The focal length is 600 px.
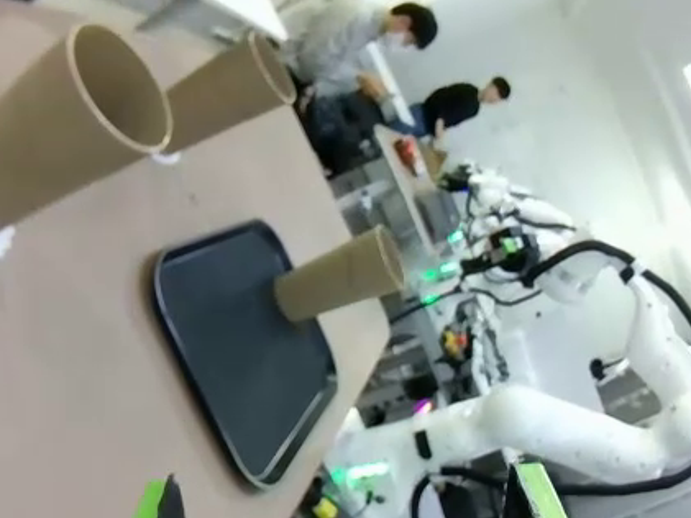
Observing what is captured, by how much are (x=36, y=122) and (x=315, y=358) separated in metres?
0.58

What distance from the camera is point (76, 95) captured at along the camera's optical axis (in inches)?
10.71

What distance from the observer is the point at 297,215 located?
38.72 inches

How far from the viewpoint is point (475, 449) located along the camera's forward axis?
1039 mm

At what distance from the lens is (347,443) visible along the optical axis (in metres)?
1.12

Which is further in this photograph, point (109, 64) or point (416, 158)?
point (416, 158)

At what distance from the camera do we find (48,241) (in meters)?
0.43

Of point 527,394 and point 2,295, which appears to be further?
point 527,394

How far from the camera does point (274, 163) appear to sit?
982 millimetres

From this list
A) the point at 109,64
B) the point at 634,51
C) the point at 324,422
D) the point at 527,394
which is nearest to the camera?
the point at 109,64

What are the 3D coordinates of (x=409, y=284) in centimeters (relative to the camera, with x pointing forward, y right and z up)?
(270.7, 29.1, -11.4)

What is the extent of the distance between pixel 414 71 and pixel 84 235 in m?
5.13

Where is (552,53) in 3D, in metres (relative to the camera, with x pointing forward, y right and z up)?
(4.913, 1.854, 1.829)

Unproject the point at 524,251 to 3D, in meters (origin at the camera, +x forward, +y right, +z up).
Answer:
(1.028, 0.316, 0.014)

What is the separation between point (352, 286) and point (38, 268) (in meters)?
0.41

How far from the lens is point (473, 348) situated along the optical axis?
268.7 cm

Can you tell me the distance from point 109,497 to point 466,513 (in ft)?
9.76

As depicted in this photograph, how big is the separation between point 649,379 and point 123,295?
0.94 metres

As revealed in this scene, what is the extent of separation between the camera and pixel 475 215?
8.599 ft

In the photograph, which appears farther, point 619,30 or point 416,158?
point 619,30

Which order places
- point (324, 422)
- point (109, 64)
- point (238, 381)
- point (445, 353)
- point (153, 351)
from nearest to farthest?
point (109, 64) < point (153, 351) < point (238, 381) < point (324, 422) < point (445, 353)

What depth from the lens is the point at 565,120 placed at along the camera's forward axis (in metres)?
4.94

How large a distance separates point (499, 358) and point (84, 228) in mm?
2513
